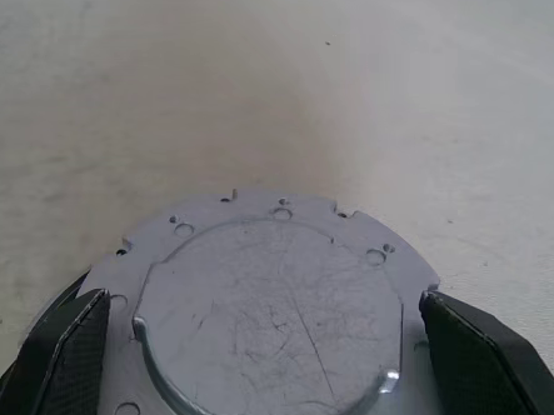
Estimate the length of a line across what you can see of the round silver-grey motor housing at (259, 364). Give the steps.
True span ≈ 6.2 cm
Opposite edges: (103, 373), (428, 356)
Span in pixels = √((428 - 103)² + (373 - 356)²) = 325 px
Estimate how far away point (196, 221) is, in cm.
11.6
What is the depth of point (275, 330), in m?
0.09
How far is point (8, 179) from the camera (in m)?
0.18
